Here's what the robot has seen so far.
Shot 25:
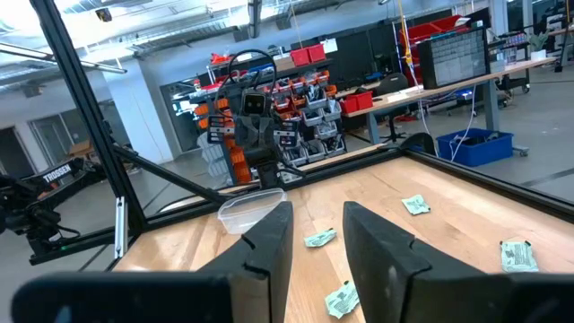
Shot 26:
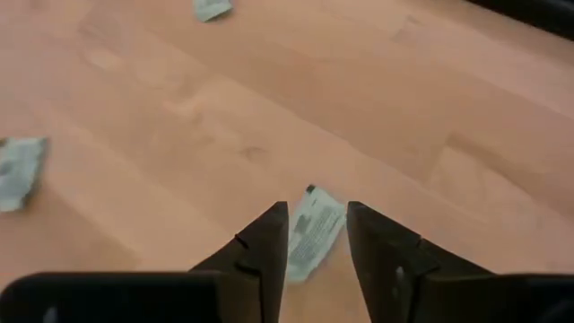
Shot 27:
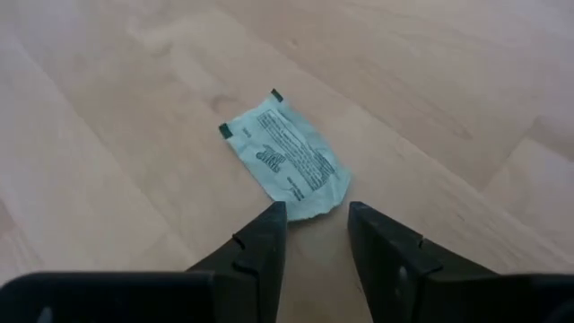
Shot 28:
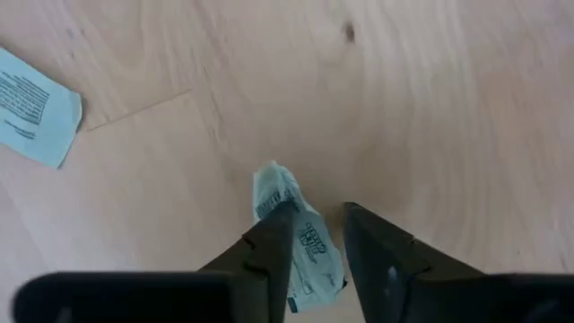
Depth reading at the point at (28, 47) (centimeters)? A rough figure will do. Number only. 11
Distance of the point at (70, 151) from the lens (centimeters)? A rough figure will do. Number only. 12
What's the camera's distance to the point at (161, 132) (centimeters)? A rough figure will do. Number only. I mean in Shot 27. 14
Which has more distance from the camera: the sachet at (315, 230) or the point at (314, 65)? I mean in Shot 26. point at (314, 65)
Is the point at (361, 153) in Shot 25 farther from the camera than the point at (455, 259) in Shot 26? yes
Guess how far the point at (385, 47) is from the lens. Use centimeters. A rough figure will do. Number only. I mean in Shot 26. 22
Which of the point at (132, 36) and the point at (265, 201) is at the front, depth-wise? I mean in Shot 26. point at (265, 201)
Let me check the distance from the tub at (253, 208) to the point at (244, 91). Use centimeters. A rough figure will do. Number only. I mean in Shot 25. 25
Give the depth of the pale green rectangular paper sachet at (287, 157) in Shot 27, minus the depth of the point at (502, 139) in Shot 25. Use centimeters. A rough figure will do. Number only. -243
